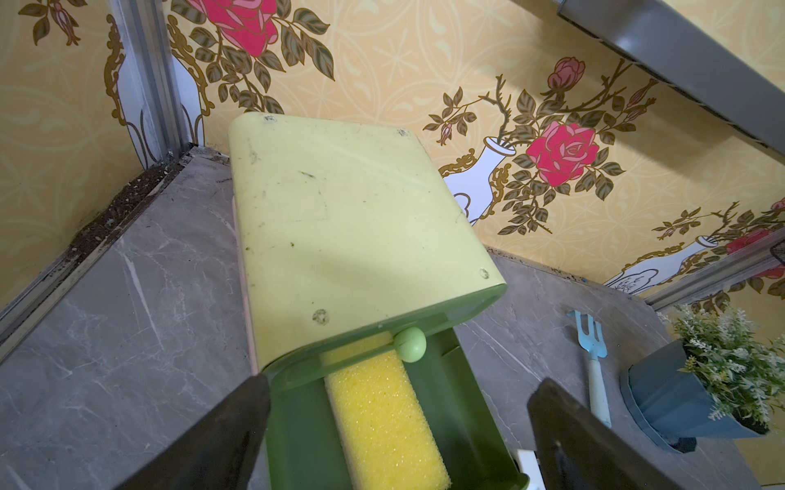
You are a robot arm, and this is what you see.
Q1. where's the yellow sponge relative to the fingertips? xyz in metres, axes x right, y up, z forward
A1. (-0.001, -0.125, 0.137)

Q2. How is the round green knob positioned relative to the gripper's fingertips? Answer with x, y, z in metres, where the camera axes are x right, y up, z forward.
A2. (0.012, -0.021, 0.110)

